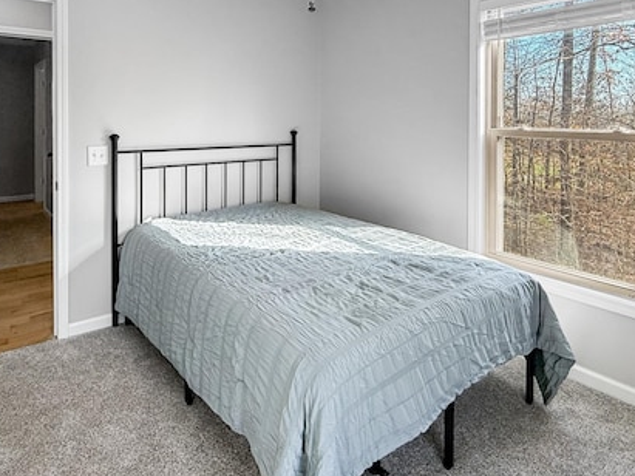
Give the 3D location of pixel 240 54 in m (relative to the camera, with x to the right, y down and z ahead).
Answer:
(-0.56, -1.33, 3.70)

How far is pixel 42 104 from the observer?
6.97 meters

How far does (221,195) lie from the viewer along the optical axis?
12.5ft

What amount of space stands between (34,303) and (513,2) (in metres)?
3.66

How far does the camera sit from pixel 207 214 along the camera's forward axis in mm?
3515

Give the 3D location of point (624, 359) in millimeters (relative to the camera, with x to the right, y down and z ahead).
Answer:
(1484, 580, 2754)

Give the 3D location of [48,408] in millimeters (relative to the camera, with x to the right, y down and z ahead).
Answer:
(-1253, 792, 2417)

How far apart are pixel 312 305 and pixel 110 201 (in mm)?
1853

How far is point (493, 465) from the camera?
2.20 metres

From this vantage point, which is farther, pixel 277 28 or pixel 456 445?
pixel 277 28

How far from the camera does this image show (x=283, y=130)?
4.07 metres

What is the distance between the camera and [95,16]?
118 inches

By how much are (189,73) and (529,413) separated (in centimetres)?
280

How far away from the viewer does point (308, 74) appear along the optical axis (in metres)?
4.15

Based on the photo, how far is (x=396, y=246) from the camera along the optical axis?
2803 mm

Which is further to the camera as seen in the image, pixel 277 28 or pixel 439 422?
pixel 277 28

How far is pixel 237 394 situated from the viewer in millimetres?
1914

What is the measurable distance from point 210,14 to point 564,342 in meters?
2.89

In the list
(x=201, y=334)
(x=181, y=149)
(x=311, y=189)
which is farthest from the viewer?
(x=311, y=189)

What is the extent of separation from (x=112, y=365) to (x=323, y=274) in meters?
1.38

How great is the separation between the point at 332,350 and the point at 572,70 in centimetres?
212

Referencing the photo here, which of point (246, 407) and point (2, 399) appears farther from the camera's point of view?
point (2, 399)

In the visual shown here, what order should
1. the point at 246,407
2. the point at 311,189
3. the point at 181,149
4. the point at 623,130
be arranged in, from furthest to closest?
the point at 311,189
the point at 181,149
the point at 623,130
the point at 246,407
